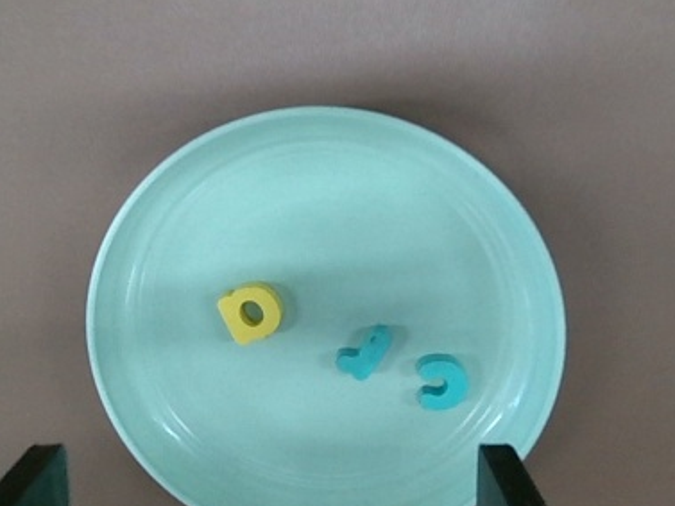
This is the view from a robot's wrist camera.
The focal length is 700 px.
Q1. How much distance lies between pixel (530,65) and the green plate at (170,226), point to point?
A1. 16.3 cm

Q2. Estimate the camera's range to the green plate at (170,226).
A2. 29.1 cm

Q3. Does pixel (466,351) fall at a range of less than 20 cm from the camera? Return a boolean.
A3. false

Q4. How far is it from pixel (584,34) over to pixel (586,79)?
A4. 1.8 cm

